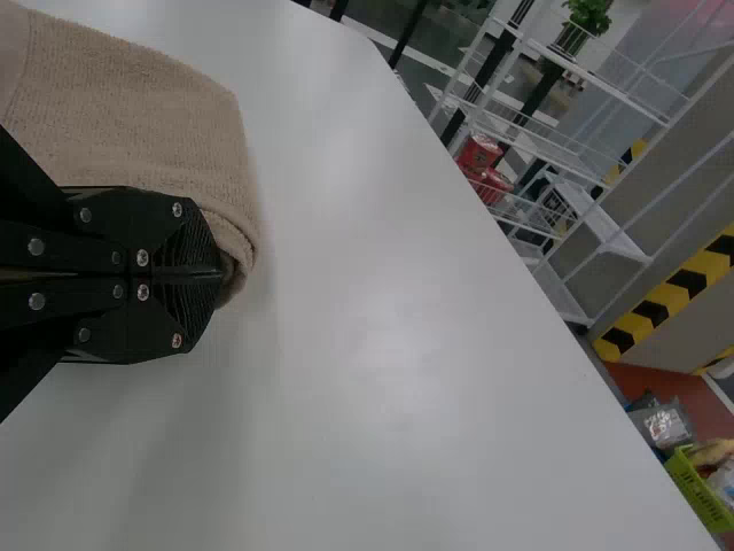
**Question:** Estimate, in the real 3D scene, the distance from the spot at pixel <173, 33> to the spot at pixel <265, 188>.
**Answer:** 26.9 cm

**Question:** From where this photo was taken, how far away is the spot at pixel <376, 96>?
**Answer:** 61.7 cm

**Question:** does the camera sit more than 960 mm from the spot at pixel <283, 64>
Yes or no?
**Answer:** no

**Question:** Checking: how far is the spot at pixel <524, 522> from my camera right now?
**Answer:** 21.7 cm

